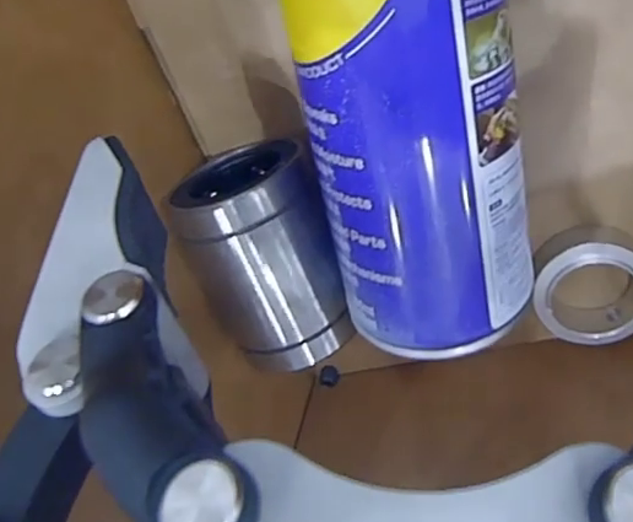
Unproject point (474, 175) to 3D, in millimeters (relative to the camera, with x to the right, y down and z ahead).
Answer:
(41, -22, 156)

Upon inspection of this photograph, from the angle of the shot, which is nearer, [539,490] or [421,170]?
[539,490]

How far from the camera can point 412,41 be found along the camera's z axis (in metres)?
0.134

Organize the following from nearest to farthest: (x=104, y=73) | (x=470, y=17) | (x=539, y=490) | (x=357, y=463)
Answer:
(x=539, y=490), (x=470, y=17), (x=104, y=73), (x=357, y=463)

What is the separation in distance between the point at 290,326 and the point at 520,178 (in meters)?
0.094

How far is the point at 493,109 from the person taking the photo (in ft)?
0.491

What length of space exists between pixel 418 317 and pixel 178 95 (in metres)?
0.126

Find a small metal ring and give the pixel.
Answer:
(595, 305)

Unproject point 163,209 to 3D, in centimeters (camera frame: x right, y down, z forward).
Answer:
(-5.2, -1.8, 21.8)

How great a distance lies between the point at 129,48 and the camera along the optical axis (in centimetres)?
21.3

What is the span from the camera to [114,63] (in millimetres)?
205

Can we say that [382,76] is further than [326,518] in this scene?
Yes

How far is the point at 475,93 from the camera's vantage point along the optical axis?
14.4 cm

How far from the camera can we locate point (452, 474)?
0.782ft

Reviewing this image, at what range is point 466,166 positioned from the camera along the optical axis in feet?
0.506

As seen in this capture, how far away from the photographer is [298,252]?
0.208 meters

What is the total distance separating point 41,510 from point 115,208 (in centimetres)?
4.3

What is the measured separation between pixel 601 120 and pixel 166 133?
0.524ft

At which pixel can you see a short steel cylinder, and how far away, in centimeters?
[254, 252], 20.4 centimeters
